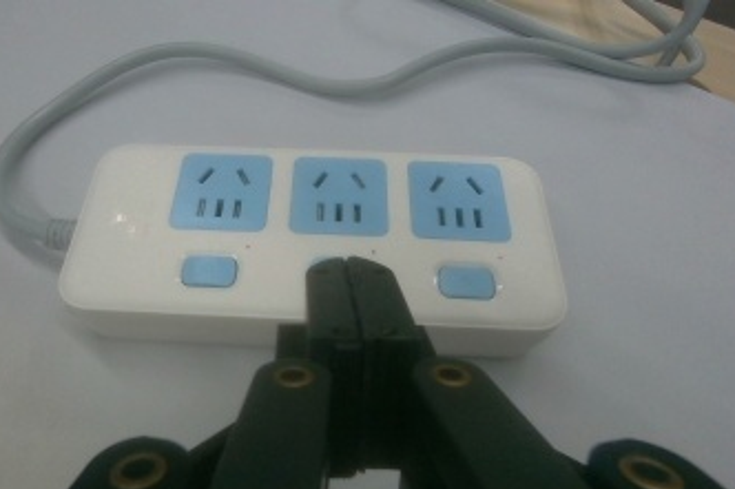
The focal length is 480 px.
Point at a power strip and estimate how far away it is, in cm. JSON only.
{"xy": [211, 222], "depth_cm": 16.8}
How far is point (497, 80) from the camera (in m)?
0.245
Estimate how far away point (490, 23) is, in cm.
26.8
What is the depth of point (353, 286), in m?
0.103
